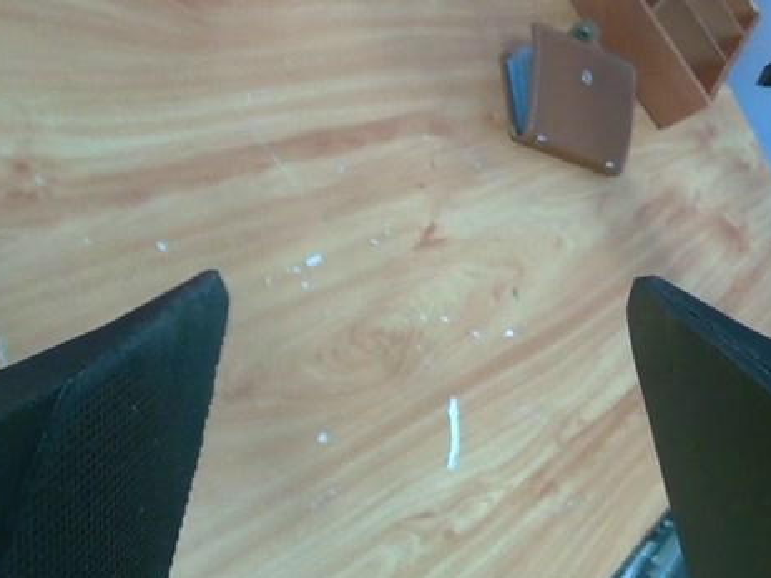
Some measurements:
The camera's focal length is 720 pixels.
Query: Is the card holder at <569, 82> to your left, gripper-wise?
Result: No
Query: Compute the depth of the card holder at <569, 82> in camera coordinates.
Result: 485 millimeters
